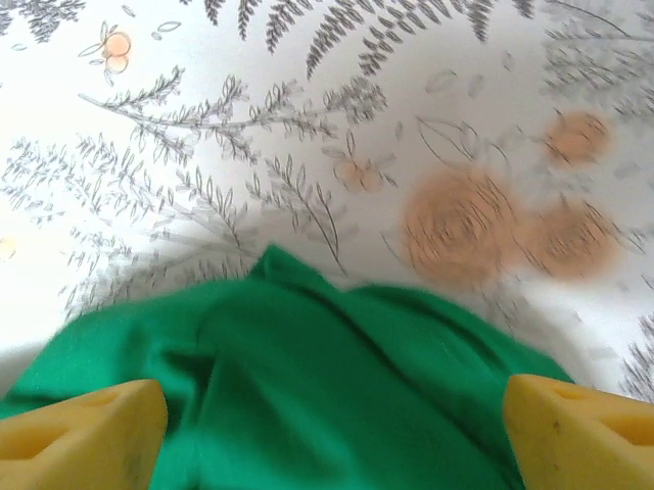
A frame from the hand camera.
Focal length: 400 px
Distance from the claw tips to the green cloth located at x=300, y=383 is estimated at 0.021 metres.
